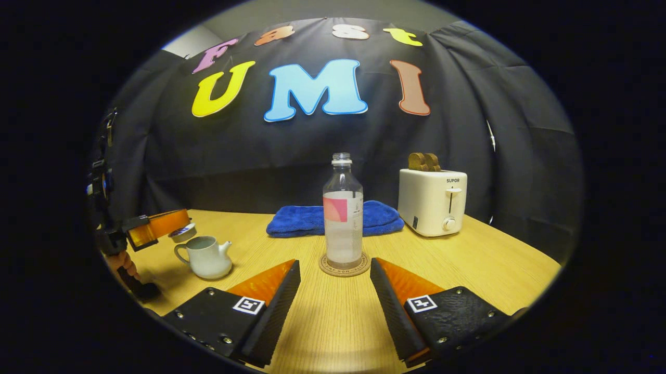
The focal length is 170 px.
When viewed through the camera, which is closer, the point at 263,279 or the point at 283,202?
the point at 263,279

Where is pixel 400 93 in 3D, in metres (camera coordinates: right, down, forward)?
(0.254, -0.426, 0.499)

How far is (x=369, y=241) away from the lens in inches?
13.88

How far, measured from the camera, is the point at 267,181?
0.56 meters

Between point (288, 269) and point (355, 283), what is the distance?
5.46 inches

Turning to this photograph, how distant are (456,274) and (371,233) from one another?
23.1 centimetres

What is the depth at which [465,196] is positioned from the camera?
29.4 centimetres

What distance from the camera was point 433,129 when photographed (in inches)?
20.52

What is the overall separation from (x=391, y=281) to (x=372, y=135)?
523 mm

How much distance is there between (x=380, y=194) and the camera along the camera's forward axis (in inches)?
22.16

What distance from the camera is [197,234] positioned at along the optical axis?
36.1 cm

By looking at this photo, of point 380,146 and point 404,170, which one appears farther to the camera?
point 380,146

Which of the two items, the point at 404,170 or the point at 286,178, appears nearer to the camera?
the point at 404,170

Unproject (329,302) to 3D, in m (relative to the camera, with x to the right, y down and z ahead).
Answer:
(-0.006, 0.163, 0.171)

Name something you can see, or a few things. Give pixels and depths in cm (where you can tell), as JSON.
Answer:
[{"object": "white toaster", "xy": [433, 201], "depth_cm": 30.7}, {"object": "small white lid", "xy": [183, 233]}, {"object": "wooden table", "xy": [468, 259]}, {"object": "white teapot", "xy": [206, 256], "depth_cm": 18.1}, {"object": "round coaster", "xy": [345, 273], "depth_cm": 23.2}, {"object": "clear water bottle", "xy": [343, 218]}]

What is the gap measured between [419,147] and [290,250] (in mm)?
559

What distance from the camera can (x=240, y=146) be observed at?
1.746 ft

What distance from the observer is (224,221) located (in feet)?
1.63
